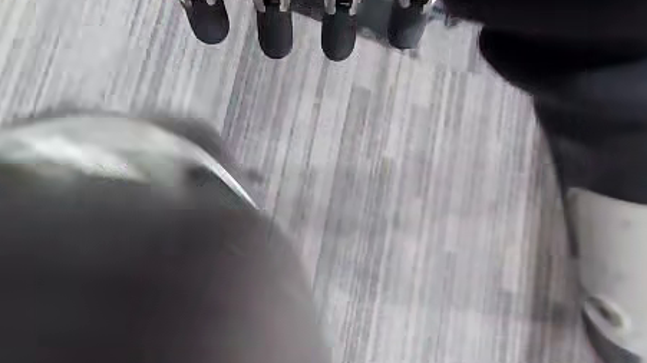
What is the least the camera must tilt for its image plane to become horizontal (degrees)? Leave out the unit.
18
